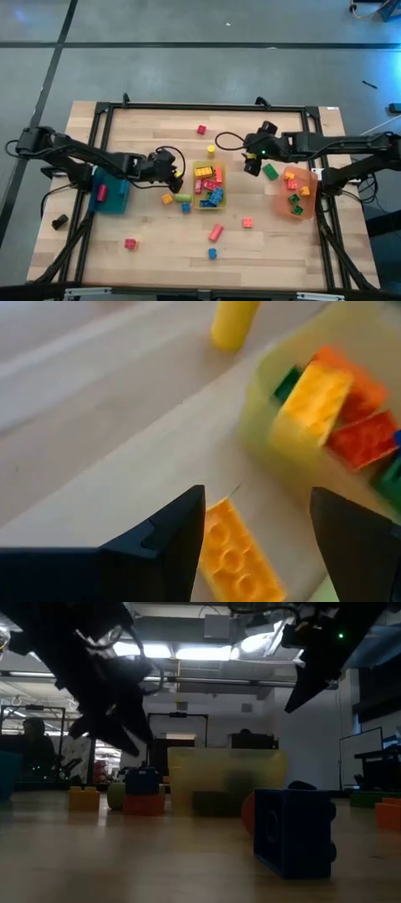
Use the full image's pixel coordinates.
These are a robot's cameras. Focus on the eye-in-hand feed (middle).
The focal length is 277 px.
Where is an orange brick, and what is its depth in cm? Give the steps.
Position in the image: (237, 556)
Opposite edges: (205, 579), (258, 546)
Size in the image = sqrt((258 - 205)^2 + (579 - 546)^2) = 62 px
Real size: about 3.4 cm
Depth = focal length * real size / size in the image = 277 * 3.4 / 62 = 15.2 cm
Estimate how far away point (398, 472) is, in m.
0.20
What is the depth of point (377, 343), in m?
0.29
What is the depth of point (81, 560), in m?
0.04
